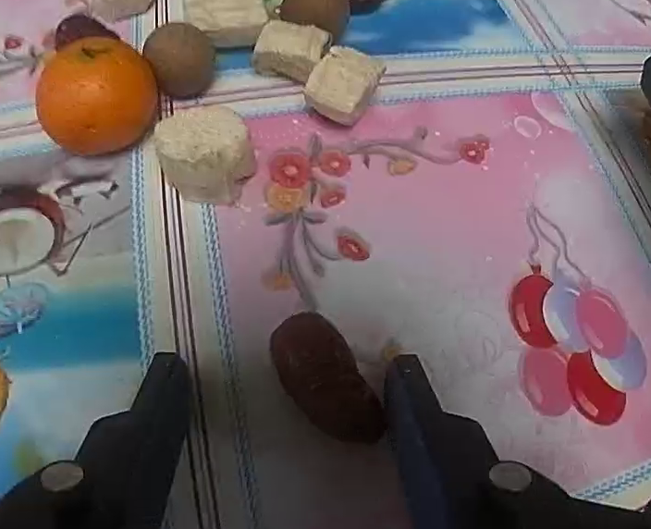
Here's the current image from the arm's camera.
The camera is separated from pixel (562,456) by 12.5 centimeters.
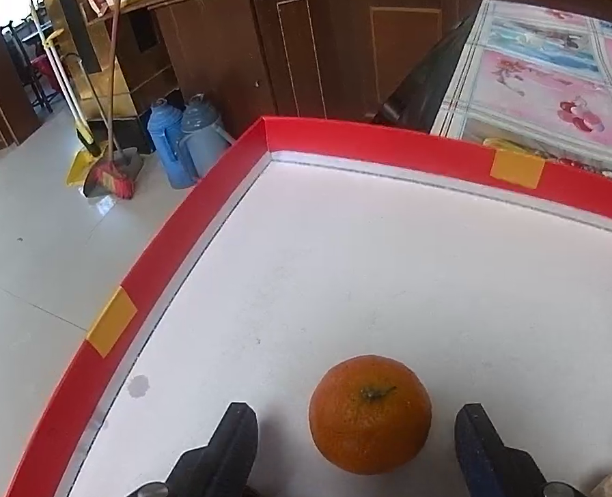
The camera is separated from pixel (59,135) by 255.3 centimeters.
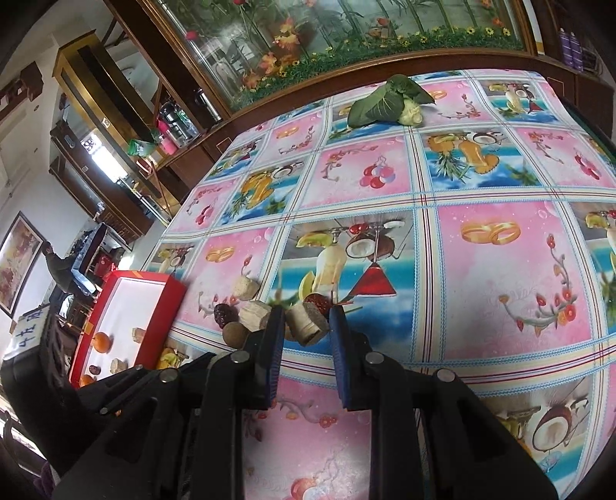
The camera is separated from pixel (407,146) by 25.0 centimeters.
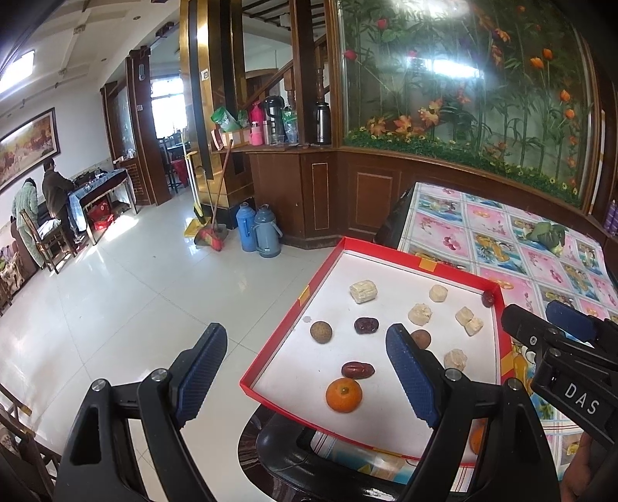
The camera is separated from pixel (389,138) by 123.5 centimeters.
